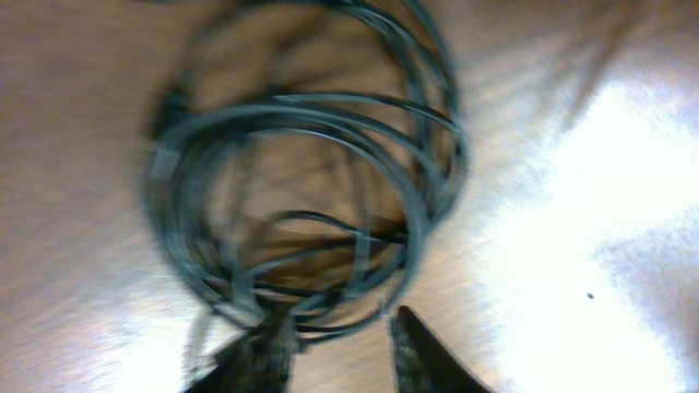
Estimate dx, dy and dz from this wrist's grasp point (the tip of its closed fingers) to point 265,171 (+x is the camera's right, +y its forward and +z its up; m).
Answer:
(-0.036, 0.059, 0.045)

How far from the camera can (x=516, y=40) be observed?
0.492 ft

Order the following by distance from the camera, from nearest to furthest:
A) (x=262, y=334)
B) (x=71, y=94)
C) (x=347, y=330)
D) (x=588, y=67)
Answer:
(x=262, y=334)
(x=71, y=94)
(x=588, y=67)
(x=347, y=330)

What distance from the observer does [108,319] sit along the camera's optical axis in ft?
0.554

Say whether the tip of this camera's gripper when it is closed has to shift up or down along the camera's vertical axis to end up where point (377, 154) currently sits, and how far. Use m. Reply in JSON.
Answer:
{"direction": "up", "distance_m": 0.053}

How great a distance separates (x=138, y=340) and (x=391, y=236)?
137 millimetres

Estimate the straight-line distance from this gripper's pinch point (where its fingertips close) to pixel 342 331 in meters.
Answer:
0.106

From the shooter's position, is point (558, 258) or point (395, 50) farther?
point (558, 258)

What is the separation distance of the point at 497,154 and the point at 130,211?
0.167m

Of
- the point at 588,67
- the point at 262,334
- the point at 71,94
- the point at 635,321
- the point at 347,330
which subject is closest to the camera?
the point at 262,334

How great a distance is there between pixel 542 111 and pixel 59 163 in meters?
0.208

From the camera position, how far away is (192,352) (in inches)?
7.22

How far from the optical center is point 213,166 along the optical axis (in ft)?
0.490

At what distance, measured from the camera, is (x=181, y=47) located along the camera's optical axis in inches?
5.18

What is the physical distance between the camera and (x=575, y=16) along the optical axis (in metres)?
0.150

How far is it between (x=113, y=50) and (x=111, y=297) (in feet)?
0.361

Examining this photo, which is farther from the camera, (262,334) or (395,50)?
(395,50)

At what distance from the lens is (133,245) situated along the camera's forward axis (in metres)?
0.157

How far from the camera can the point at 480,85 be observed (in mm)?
155

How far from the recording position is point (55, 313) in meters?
0.163

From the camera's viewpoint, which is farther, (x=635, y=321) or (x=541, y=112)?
(x=635, y=321)

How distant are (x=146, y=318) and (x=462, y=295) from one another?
16.4 centimetres

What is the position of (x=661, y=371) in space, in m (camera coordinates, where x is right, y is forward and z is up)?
(0.224, 0.253, -0.126)

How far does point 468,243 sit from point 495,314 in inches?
2.17

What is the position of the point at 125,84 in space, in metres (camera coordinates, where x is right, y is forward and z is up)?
(-0.085, 0.133, 0.043)

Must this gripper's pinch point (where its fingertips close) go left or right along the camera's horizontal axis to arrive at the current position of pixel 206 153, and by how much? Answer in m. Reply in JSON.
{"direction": "left", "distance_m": 0.059}

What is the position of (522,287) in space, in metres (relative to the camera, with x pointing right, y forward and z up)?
(0.099, 0.202, -0.052)
